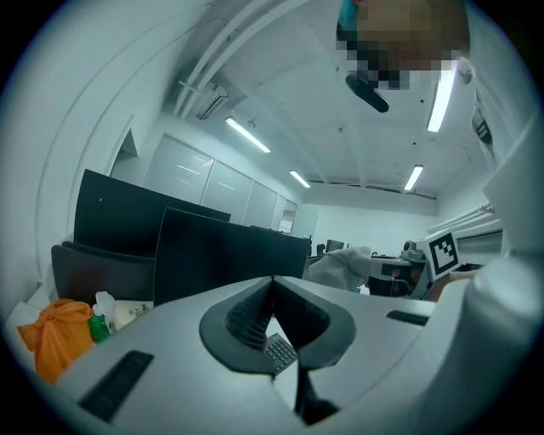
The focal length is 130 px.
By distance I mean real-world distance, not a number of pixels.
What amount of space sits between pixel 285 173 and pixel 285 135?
157.9cm

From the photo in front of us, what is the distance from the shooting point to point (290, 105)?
2138 mm

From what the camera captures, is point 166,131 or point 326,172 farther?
point 326,172

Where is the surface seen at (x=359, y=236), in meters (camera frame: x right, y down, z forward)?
(3.021, 0.727, 3.848)

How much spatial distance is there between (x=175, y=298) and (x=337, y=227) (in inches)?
193.82

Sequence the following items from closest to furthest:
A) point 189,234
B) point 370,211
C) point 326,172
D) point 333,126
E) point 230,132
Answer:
point 189,234
point 333,126
point 230,132
point 370,211
point 326,172

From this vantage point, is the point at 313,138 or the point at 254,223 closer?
the point at 313,138

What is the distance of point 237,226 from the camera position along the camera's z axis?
1.048 ft

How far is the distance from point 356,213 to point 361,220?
0.303 metres

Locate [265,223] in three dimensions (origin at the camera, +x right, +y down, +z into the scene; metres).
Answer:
(-0.176, 0.273, 4.086)

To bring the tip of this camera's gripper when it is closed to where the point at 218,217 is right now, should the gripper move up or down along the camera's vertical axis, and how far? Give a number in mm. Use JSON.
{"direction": "up", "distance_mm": 41}

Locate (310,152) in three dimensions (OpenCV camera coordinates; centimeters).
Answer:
(115.7, -184.4, 346.5)

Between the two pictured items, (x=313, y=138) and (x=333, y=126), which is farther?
(x=313, y=138)

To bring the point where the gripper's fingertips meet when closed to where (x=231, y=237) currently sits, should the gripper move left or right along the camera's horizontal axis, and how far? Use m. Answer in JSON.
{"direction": "left", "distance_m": 0.106}

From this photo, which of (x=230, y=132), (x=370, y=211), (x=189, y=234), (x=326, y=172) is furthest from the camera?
(x=326, y=172)

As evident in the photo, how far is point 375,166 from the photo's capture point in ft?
10.018

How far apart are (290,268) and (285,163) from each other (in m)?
4.463

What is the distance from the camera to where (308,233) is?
4930mm

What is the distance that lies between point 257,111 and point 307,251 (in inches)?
126.38

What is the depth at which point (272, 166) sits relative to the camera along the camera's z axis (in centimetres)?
403.4

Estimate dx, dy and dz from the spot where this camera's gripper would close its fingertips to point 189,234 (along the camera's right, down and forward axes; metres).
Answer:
(-0.179, -0.012, 0.134)

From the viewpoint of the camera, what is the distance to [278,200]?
4.447 metres

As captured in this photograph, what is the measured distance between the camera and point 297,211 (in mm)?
5454

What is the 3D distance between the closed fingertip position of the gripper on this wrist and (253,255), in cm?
26.1

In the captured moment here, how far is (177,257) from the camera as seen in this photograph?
0.225 m

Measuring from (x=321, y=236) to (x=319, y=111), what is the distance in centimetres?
394.7

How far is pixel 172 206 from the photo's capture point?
0.416 m
